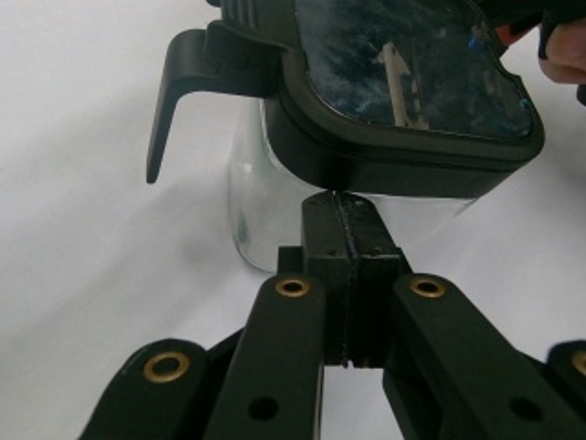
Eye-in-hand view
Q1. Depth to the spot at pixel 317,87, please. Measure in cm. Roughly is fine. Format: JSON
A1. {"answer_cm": 9}

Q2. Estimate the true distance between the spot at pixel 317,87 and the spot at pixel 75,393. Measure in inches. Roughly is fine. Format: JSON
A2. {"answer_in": 5}

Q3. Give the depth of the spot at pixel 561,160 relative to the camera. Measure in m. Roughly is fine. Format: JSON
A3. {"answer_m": 0.25}

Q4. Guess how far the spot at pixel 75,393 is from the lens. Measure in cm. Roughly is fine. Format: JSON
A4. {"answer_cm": 12}

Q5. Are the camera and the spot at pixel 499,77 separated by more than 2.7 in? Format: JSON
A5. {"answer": true}

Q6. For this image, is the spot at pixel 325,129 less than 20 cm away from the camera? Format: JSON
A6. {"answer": true}

